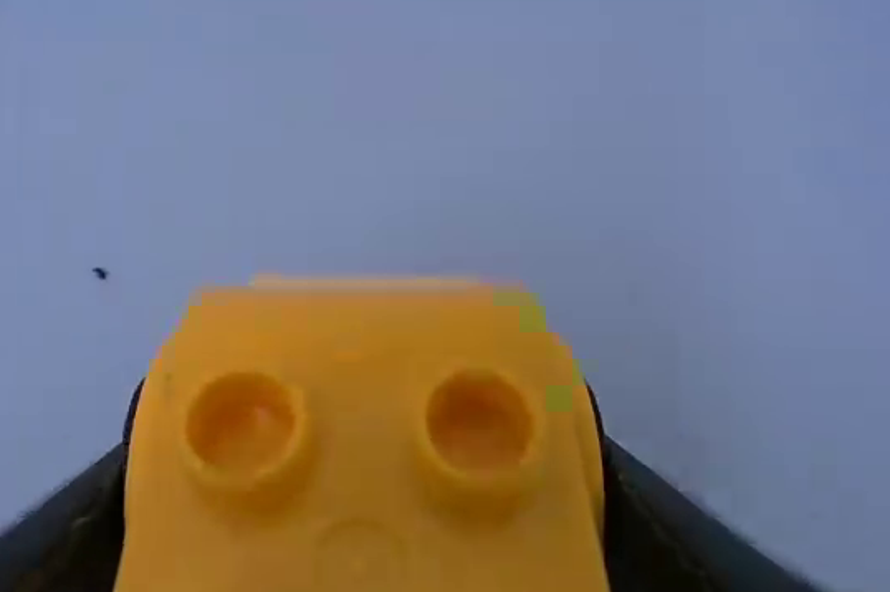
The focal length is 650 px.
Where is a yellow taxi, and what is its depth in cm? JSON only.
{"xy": [363, 549], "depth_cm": 6.7}
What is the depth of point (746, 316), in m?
0.142
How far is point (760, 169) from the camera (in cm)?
15.8
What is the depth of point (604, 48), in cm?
17.3
